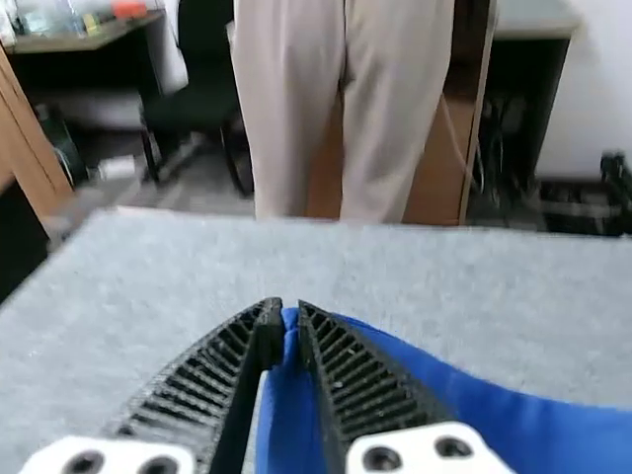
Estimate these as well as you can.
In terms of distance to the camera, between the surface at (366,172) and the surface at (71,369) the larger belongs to the surface at (366,172).
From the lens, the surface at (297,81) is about 27.4 in away.
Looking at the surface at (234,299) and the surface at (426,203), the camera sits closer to the surface at (234,299).
